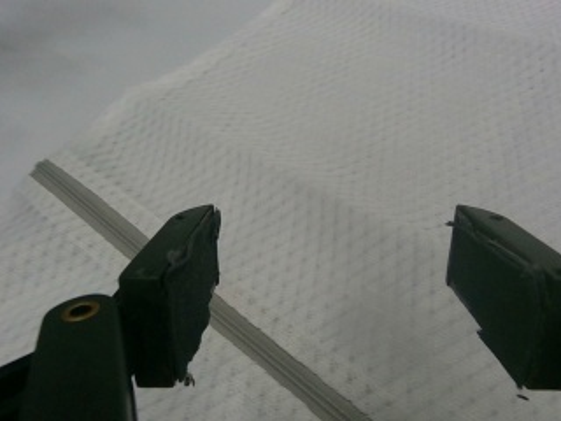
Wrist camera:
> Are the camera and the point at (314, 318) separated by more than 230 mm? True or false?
False
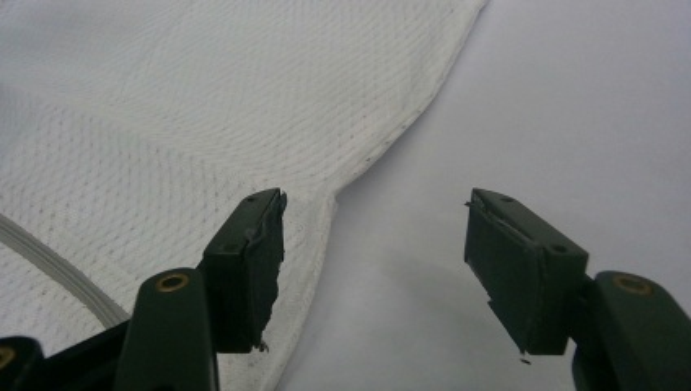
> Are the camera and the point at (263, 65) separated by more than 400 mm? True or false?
False
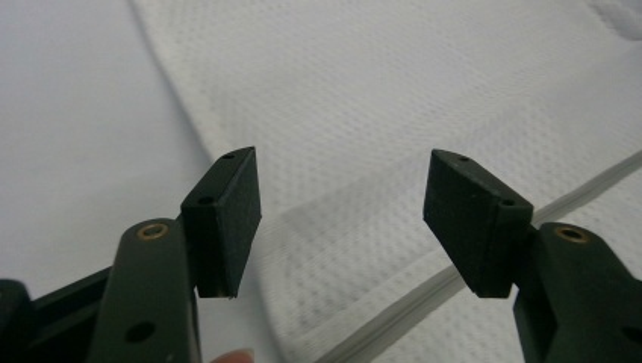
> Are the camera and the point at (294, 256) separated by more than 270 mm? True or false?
False
